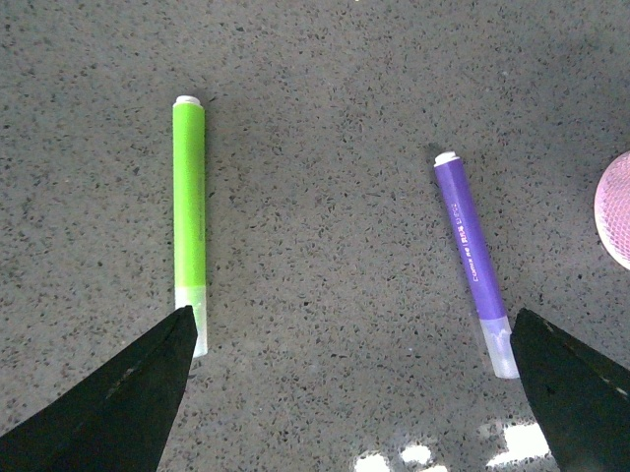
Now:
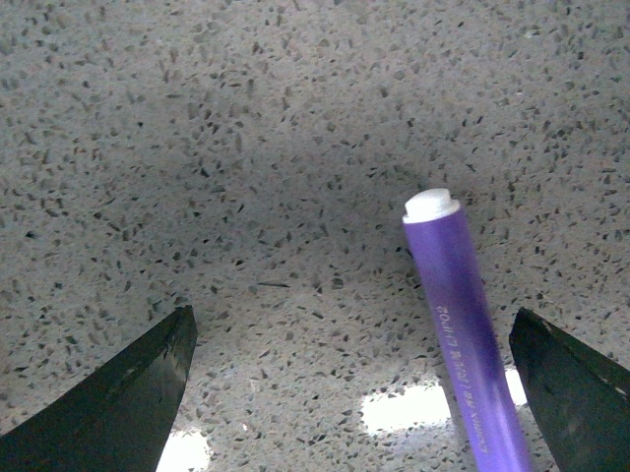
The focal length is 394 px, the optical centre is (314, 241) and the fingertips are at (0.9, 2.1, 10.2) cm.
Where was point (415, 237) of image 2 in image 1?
[441, 176]
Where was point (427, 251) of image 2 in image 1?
[447, 182]
